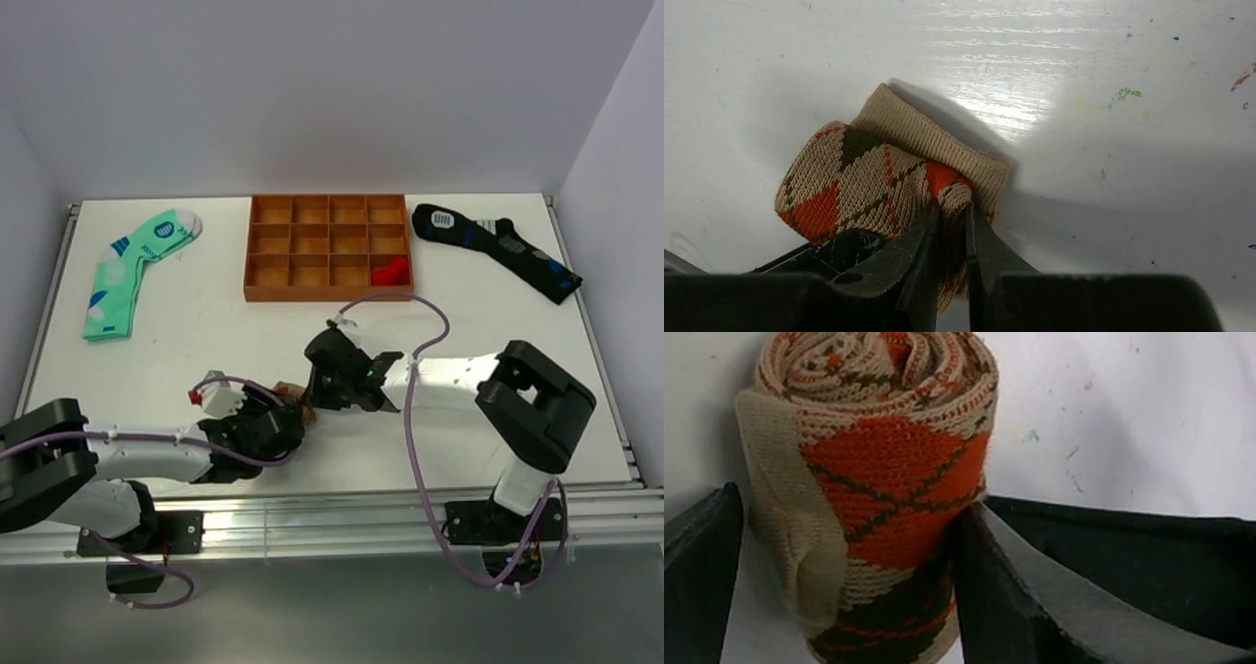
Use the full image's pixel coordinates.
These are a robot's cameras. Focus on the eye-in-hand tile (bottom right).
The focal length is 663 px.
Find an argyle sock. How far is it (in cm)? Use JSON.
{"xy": [882, 472], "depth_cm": 12.6}
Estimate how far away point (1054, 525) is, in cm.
16.3
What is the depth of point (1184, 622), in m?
0.149
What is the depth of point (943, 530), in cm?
14.0
